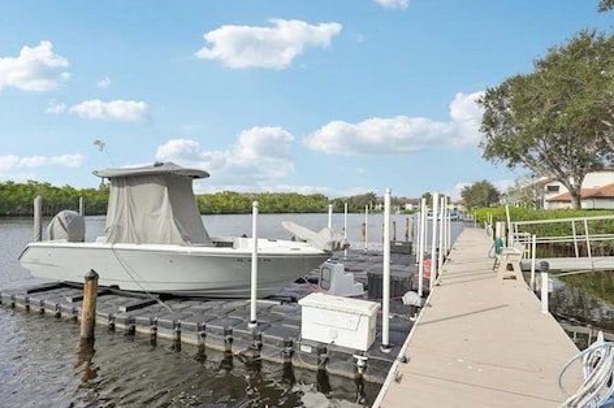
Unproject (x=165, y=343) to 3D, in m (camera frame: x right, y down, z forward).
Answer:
(-2.73, 2.71, 8.05)

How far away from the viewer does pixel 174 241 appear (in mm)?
9745

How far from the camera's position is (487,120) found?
33261 mm

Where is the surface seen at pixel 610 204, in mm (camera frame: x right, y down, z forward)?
(33140, 99, 44372)

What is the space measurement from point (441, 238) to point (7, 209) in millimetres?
67115

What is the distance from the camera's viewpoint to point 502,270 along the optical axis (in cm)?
1044

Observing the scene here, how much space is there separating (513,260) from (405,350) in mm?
6323

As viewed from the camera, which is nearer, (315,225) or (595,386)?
(595,386)

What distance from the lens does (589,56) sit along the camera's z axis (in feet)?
76.8

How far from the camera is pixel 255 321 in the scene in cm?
757

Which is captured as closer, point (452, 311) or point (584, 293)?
point (452, 311)

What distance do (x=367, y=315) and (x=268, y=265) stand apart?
385cm

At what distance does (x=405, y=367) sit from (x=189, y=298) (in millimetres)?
6535

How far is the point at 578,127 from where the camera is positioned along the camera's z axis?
2503 centimetres

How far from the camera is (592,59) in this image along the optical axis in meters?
23.0

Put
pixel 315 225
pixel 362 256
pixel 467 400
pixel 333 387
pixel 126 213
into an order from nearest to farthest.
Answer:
pixel 467 400, pixel 333 387, pixel 126 213, pixel 362 256, pixel 315 225

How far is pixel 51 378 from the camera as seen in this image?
6.78 meters

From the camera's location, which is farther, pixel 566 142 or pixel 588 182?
pixel 588 182

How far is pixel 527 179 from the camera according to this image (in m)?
57.4

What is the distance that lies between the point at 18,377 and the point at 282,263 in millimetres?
5016

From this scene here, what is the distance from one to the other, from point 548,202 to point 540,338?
5542 cm

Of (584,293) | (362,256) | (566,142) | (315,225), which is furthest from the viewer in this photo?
(315,225)

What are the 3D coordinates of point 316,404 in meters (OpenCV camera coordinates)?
(0.13, 2.76, 5.67)
